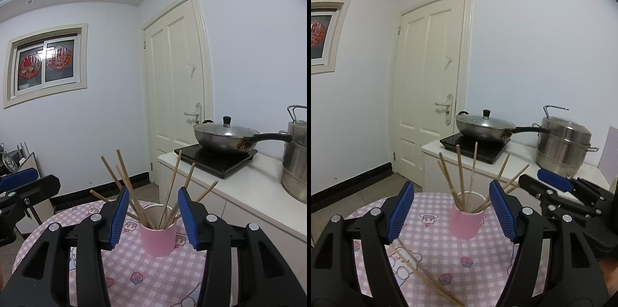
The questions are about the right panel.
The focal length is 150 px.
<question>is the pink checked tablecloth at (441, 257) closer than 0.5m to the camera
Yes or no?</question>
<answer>Yes</answer>
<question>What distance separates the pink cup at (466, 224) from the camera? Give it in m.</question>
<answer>0.311m</answer>
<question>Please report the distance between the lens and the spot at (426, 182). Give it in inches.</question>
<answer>29.5in</answer>
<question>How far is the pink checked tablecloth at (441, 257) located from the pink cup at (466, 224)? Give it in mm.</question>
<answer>103mm</answer>
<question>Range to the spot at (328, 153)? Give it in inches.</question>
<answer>38.1in</answer>
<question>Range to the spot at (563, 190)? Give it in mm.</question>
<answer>159mm</answer>
